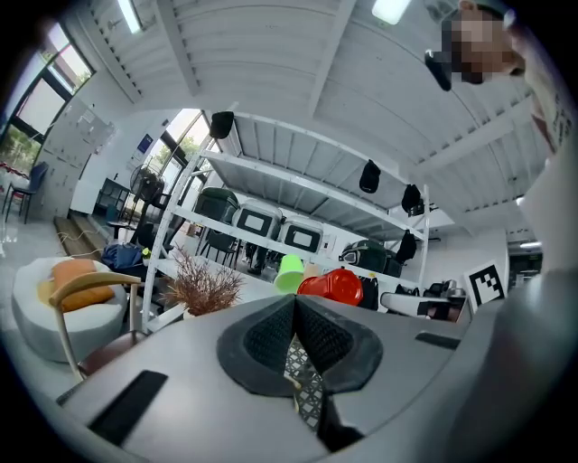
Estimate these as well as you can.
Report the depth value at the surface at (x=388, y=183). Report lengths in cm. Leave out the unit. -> 105
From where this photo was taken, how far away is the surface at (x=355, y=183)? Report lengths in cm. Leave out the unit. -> 128
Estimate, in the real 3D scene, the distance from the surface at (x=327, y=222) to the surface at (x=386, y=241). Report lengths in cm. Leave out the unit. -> 77
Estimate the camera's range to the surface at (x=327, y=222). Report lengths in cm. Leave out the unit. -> 143
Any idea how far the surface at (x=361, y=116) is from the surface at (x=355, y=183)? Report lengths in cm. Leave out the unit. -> 106
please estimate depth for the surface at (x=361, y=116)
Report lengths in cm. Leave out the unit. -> 138
